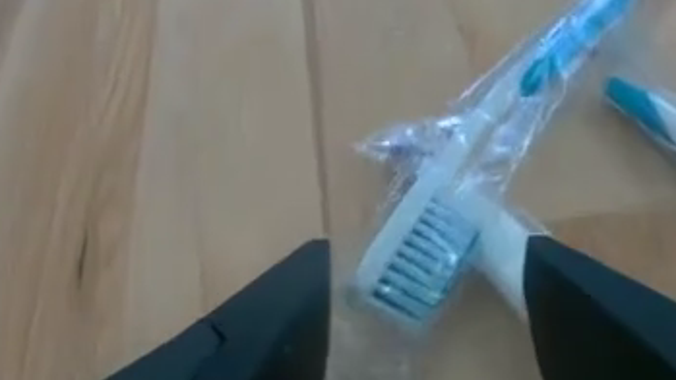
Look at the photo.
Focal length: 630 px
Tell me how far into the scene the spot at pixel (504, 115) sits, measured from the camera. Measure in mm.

151 mm

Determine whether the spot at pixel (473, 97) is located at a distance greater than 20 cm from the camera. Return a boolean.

false

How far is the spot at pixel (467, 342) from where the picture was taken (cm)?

12 cm

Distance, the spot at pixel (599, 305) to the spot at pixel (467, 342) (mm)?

49 mm

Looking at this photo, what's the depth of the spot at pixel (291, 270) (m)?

0.09 m

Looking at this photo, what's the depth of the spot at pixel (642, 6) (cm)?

17 cm

